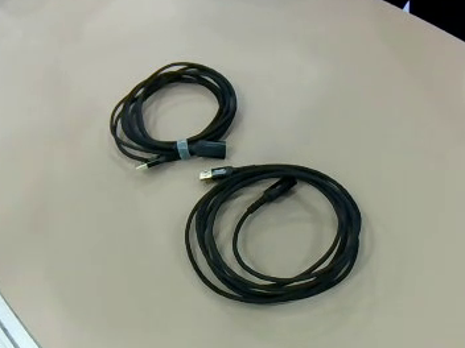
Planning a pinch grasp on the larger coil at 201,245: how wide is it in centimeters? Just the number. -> 17.1
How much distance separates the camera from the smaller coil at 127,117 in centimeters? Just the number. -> 51.1
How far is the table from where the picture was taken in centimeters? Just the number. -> 51.3
